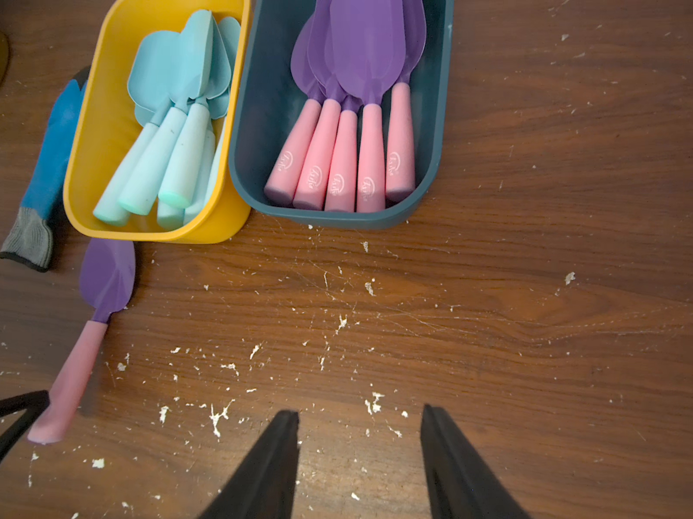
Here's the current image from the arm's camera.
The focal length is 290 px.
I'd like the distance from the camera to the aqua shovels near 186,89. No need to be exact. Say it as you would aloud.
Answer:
two hundred ninety-nine millimetres
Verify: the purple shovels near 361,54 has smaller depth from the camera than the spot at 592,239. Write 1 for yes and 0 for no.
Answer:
0
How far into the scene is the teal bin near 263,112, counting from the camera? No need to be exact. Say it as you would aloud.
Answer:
two hundred sixty-eight millimetres
